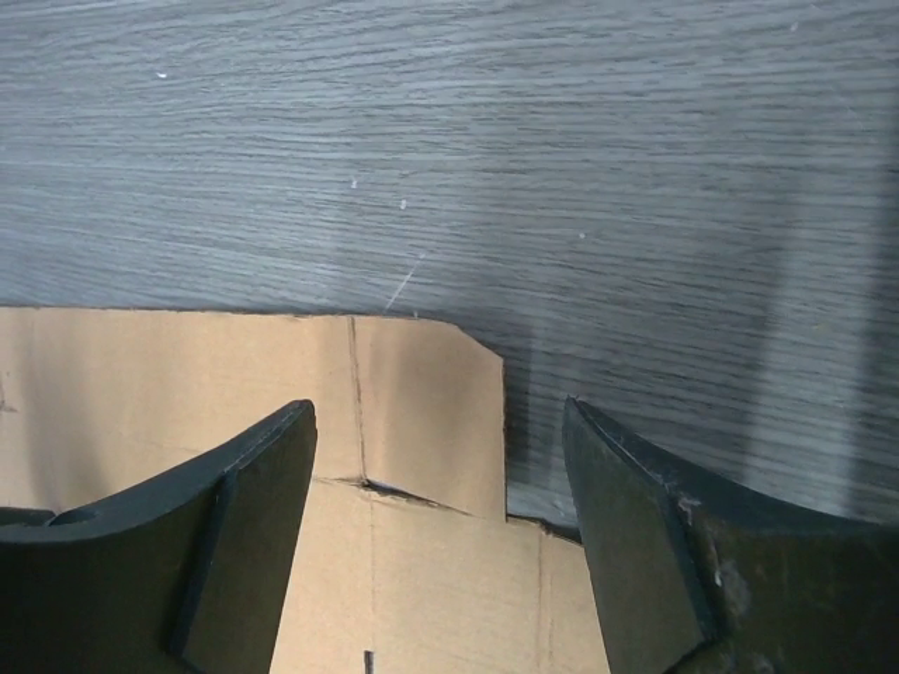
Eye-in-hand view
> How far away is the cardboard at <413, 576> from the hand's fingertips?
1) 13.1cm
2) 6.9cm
2)
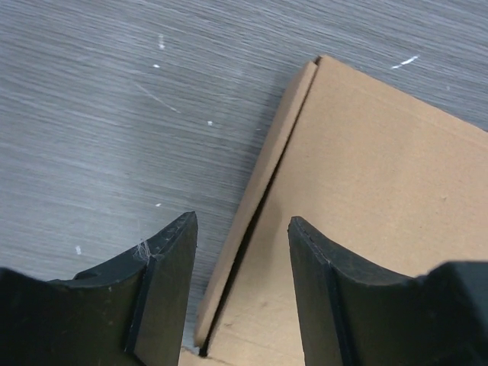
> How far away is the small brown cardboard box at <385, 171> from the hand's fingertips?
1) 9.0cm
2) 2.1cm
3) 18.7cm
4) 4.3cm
1)
